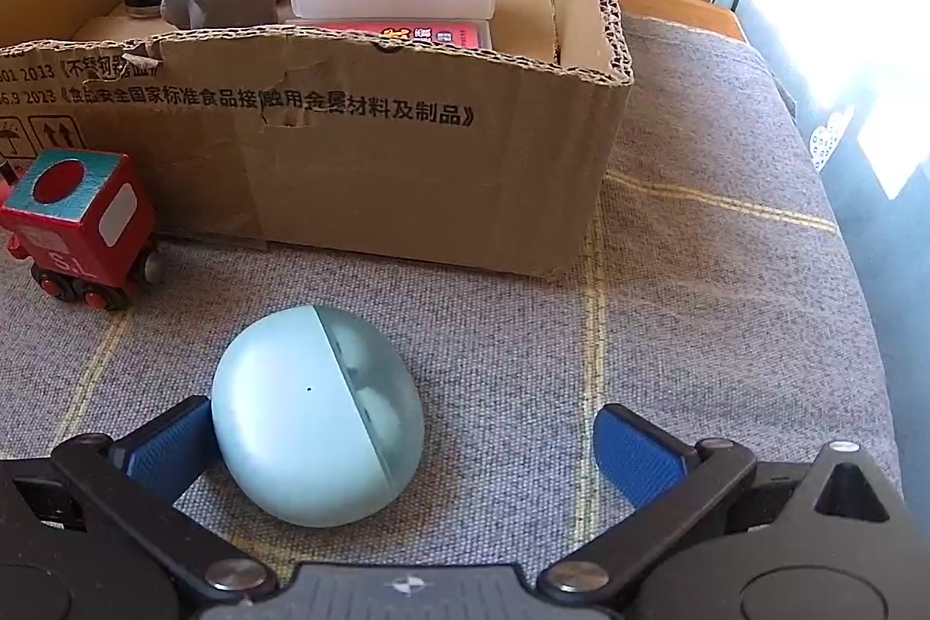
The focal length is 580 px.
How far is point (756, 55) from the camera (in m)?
0.292
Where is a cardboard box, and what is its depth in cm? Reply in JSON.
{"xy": [350, 142], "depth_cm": 14.3}
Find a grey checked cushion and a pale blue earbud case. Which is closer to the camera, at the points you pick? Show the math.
Grey checked cushion: pixel (701, 298), depth: about 17.8 cm
Pale blue earbud case: pixel (315, 417), depth: about 12.9 cm
Comparison: 12.9 < 17.8
Closer: pale blue earbud case
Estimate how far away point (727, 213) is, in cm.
20.5
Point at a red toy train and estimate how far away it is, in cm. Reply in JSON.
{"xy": [74, 228], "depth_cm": 13.4}
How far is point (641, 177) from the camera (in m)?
0.216
